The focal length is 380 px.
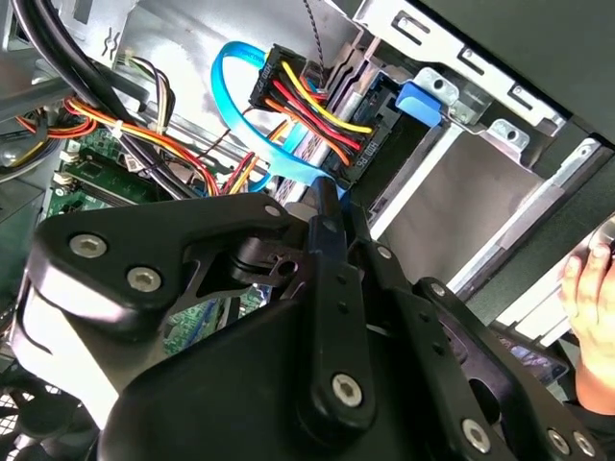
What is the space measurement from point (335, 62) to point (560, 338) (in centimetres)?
39.1

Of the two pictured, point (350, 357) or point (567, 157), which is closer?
point (350, 357)

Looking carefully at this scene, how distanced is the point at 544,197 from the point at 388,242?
0.153m

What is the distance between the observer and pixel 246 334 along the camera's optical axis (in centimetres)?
7.5

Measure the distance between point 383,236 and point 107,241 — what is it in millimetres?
253

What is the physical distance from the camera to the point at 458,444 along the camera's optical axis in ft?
0.203

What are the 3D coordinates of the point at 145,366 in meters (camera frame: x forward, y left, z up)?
(0.068, 0.029, -0.025)

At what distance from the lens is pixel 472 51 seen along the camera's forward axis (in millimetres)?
118

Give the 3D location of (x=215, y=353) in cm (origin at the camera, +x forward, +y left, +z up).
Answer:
(6.8, 1.6, -2.3)

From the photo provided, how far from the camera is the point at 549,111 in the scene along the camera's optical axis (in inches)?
5.03

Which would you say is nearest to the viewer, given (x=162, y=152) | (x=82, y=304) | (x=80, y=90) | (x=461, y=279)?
(x=82, y=304)

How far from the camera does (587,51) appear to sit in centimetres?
11.4

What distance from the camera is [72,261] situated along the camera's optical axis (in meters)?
0.067

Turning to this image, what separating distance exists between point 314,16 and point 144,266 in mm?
243

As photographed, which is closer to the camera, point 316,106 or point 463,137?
point 316,106

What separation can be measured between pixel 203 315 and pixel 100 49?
245 mm

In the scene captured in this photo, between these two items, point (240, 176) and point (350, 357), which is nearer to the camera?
point (350, 357)

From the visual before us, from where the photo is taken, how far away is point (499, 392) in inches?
3.72

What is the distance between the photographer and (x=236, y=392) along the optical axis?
6.3 centimetres

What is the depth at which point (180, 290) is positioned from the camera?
74mm

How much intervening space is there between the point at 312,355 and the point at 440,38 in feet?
0.339

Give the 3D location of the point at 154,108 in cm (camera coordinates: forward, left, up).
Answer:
(28.8, 11.6, 9.2)

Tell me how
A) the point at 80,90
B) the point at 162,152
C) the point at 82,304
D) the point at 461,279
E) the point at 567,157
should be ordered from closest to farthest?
the point at 82,304 < the point at 567,157 < the point at 461,279 < the point at 80,90 < the point at 162,152
